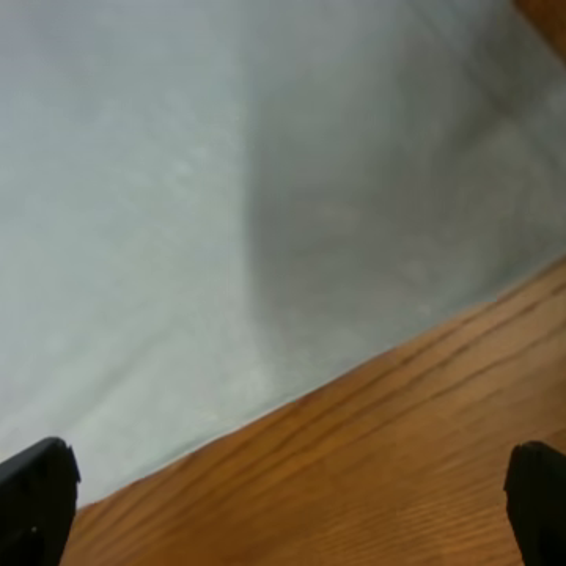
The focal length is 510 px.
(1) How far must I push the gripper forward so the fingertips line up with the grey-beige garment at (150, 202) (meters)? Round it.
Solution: 0.09 meters.
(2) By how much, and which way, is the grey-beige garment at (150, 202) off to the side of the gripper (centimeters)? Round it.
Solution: Left: 5 centimeters.
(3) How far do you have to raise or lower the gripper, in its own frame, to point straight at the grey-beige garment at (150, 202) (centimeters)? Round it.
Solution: Up: 3 centimeters.
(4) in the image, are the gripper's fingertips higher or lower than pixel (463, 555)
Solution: Higher.
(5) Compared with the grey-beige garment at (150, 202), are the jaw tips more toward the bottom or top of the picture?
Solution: Bottom.
